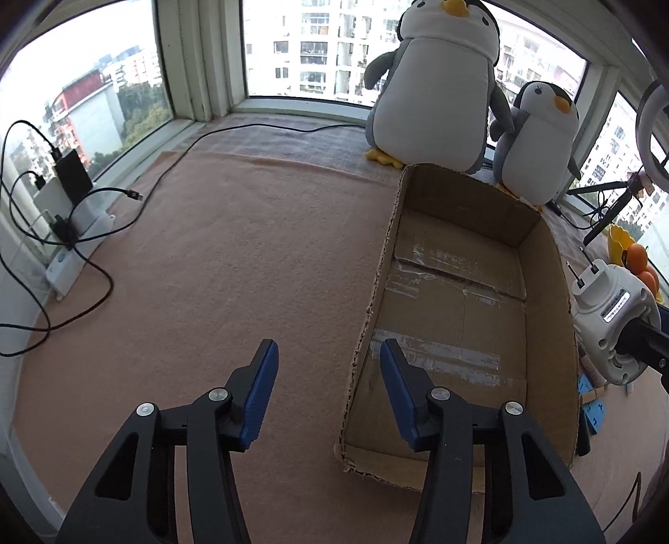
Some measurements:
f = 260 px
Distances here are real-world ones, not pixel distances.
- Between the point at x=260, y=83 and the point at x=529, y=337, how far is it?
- 60.5 cm.
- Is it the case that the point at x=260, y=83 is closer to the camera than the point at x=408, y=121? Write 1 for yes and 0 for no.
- 0
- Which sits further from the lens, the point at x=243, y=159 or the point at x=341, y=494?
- The point at x=243, y=159.
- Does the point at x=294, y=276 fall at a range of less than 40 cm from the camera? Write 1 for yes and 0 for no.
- 1
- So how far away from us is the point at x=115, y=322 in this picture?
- 18.1 cm.
